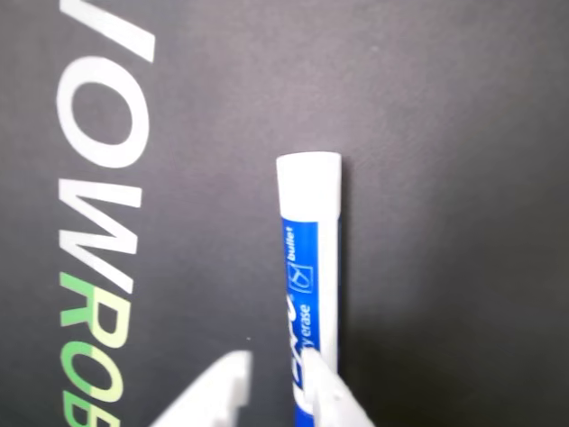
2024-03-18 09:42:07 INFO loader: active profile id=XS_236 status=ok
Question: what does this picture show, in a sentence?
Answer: it shows a gripper's fingertips close to a dry erase marker lying on a dark surface with large printed lettering.

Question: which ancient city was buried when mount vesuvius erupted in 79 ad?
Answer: pompeii was buried by that eruption, along with nearby towns like herculaneum.

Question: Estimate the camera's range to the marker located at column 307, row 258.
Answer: 0.093 meters

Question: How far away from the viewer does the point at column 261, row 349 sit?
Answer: 0.130 meters

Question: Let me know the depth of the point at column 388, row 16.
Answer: 0.085 meters

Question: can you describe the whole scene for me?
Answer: a white and blue dry erase marker lies on a dark grey surface, with the blurry pale tips of a gripper reaching in from the bottom edge. big white and green letters are printed sideways along the left side.

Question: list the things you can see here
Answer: dry erase marker, gripper tips, dark printed surface

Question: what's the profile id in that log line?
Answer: the profile id is XS_236.

